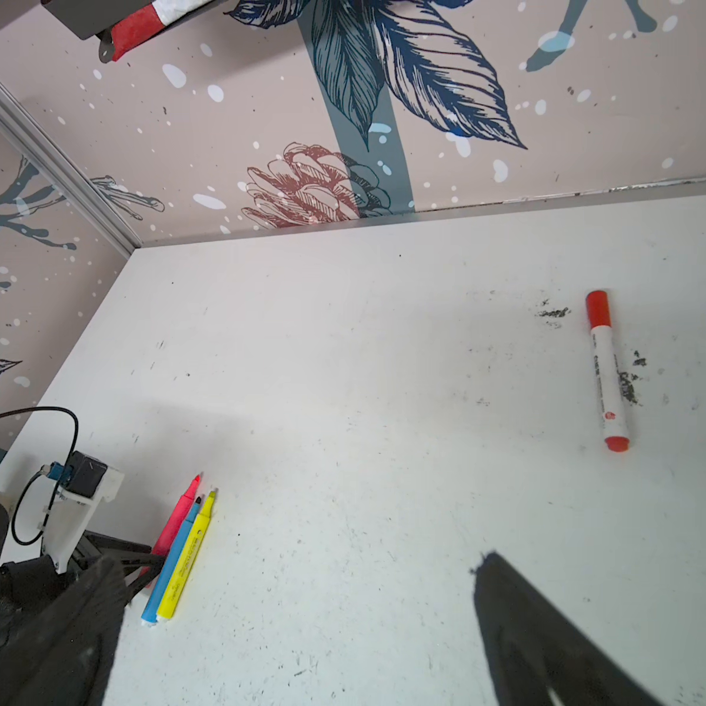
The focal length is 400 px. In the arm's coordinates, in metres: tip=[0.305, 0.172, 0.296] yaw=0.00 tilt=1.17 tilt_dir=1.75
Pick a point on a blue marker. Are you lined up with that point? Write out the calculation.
Blue marker: at (186, 525)
Going straight down, the gripper lands at: (441, 644)
Gap right in the picture ≈ -0.247 m
Gap up in the picture ≈ 0.107 m
Picture right, in the arm's axes = (cos(yaw), sin(yaw)) = (cos(0.00), sin(0.00)) = (1.000, 0.000)
Picture up, in the arm's axes = (-sin(yaw), cos(yaw)) = (0.000, 1.000)
Move = gap right × picture right + gap up × picture up = -0.247 × (1.000, 0.000) + 0.107 × (0.000, 1.000) = (-0.247, 0.107) m
New position = tip + move = (0.305, 0.172) + (-0.247, 0.107) = (0.058, 0.279) m
Length of the move = √((-0.247)² + 0.107²) = 0.269 m
Lined up (within 0.02 m)? 0.269 ≥ 0.02, so no
